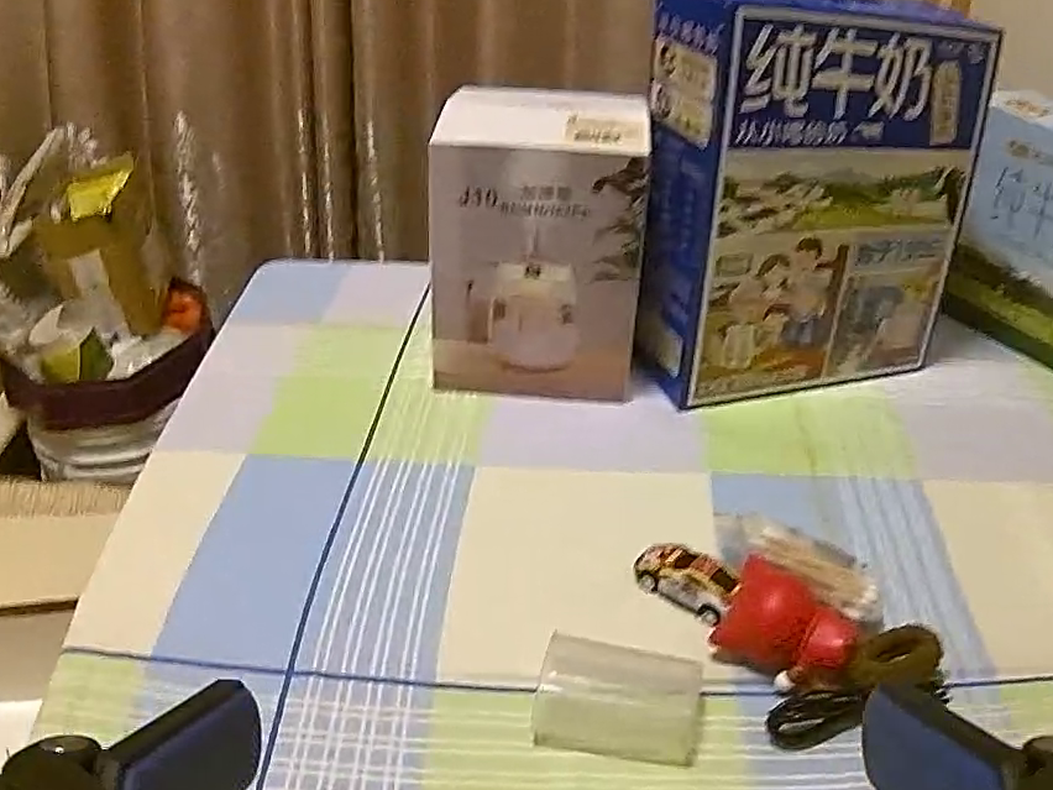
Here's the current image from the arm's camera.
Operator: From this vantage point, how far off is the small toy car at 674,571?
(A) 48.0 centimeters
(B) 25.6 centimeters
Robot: A
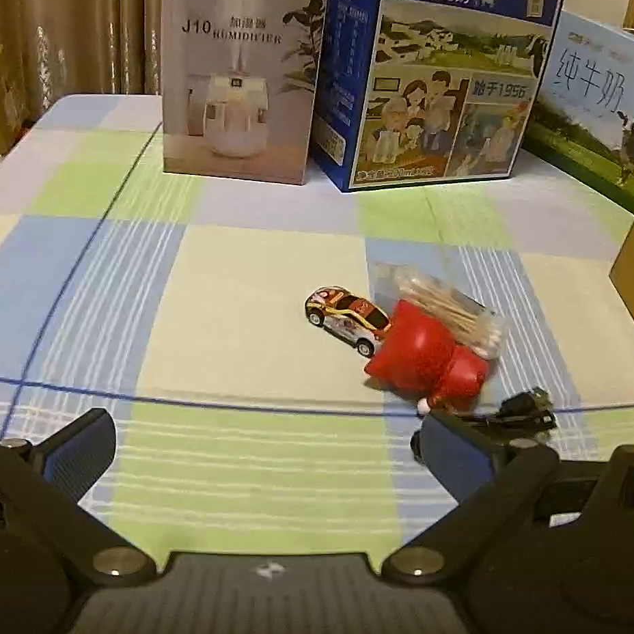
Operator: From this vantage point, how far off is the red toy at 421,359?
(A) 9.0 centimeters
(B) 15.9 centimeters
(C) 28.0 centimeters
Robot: C
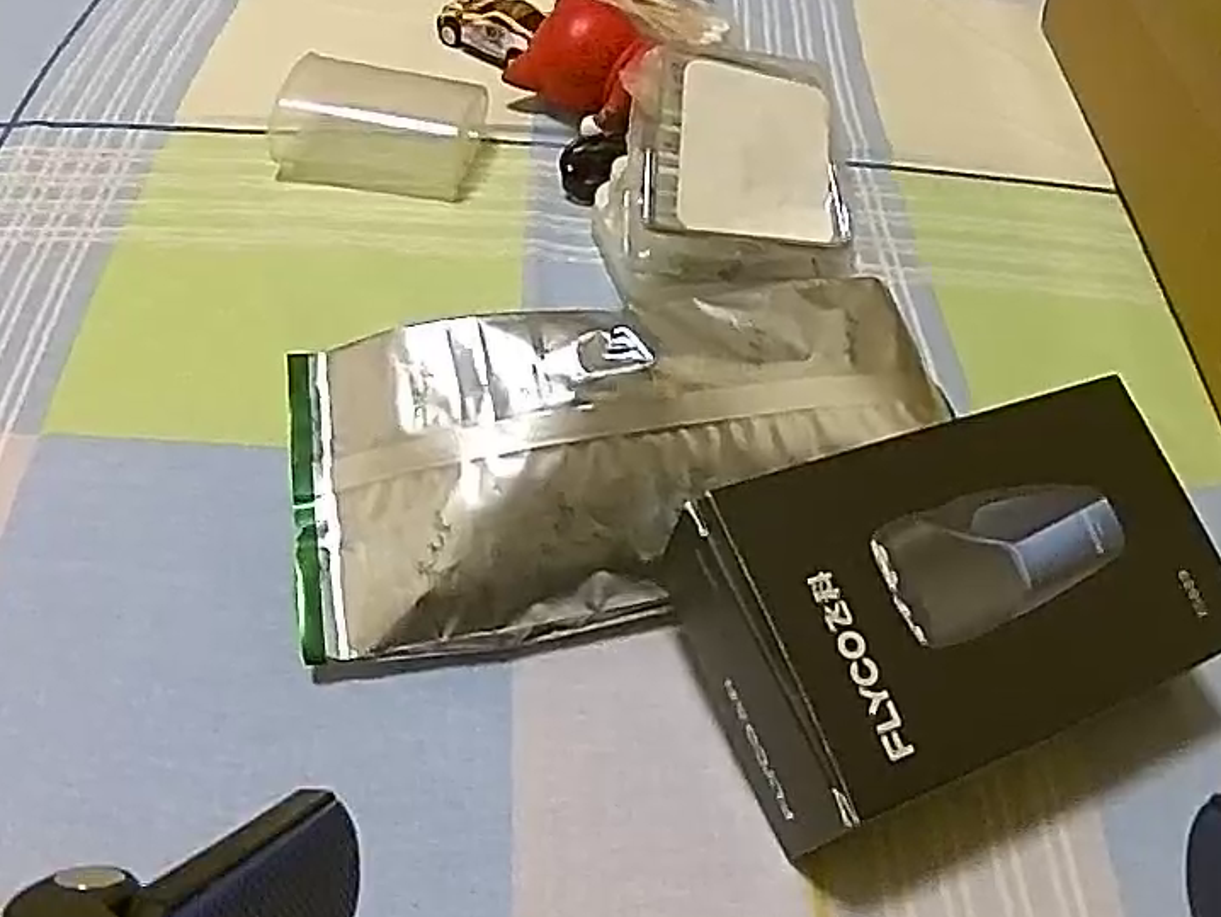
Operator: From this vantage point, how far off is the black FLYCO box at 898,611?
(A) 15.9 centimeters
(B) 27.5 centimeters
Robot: B
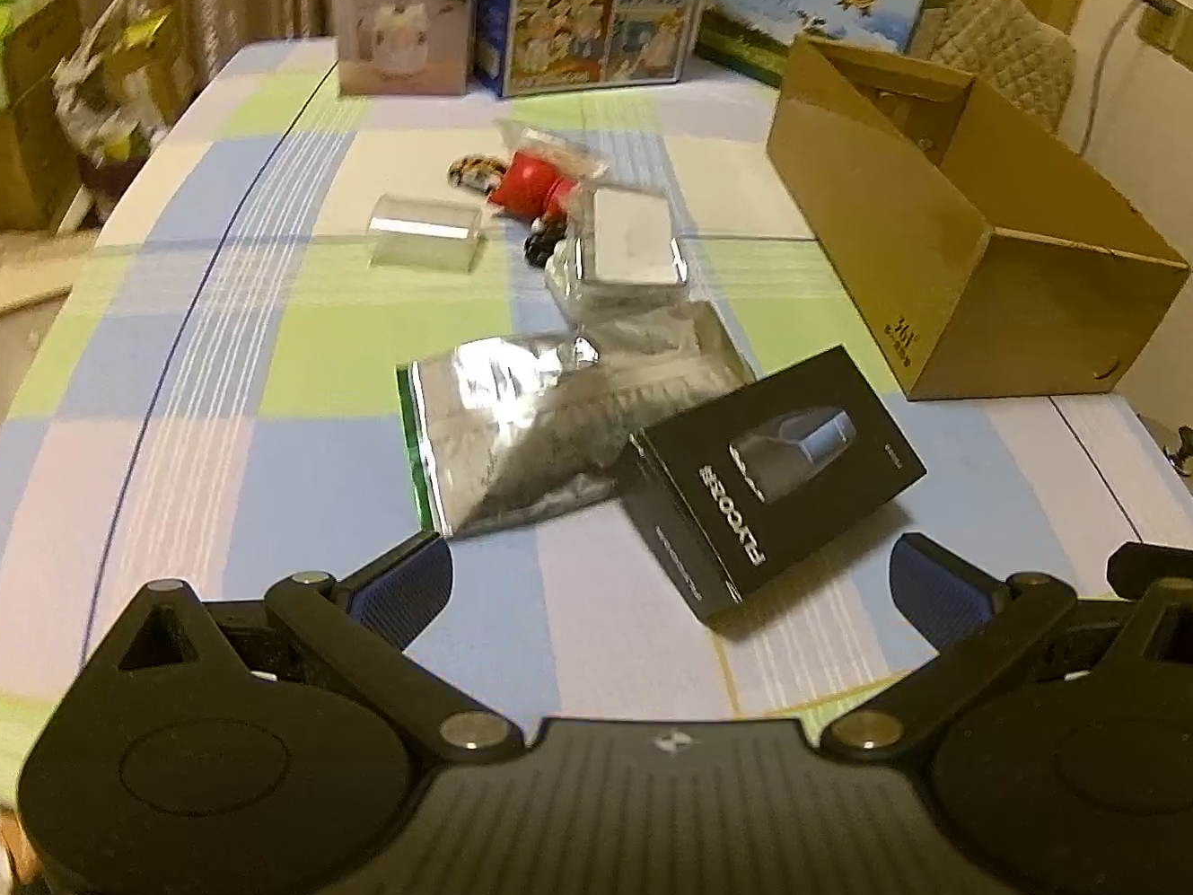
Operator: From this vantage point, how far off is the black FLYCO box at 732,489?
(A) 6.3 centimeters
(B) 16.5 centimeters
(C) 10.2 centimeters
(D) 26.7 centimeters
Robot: D
